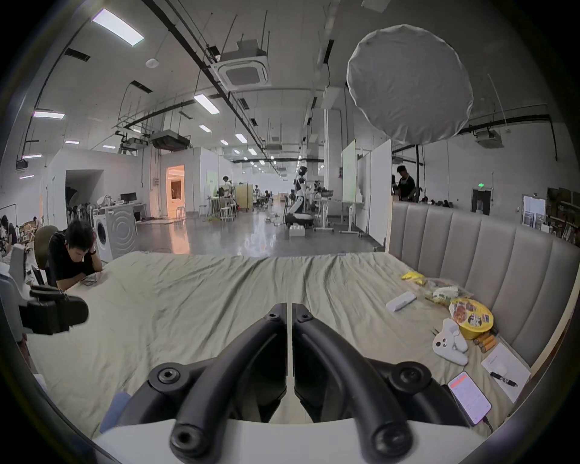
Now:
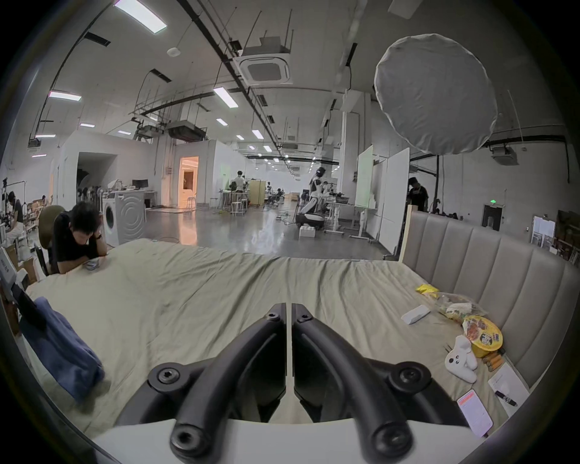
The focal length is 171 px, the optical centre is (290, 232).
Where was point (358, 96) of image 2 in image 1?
[337, 92]
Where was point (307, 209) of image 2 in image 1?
[295, 208]
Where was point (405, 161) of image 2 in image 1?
[387, 152]
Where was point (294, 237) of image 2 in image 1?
[285, 237]
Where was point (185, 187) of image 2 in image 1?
[173, 196]
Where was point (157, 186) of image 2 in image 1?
[145, 198]
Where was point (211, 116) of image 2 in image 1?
[193, 124]
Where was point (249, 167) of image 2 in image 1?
[236, 171]
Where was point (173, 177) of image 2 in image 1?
[161, 188]
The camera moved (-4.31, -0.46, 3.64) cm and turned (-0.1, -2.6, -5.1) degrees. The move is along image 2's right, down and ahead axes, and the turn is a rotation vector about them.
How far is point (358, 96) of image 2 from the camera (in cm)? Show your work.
Same point in image 1: (337, 92)
Lens distortion: too large to triangulate
Estimated depth: about 306.0 cm
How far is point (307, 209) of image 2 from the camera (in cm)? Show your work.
Same point in image 1: (295, 208)
Lens distortion: small
With the camera's turn undone = (295, 208) rotated by (0.1, 2.6, 5.1) degrees = (305, 209)
Shift in x = 305 - 307 = -2 px, too small to triangulate
Estimated depth: about 418.3 cm
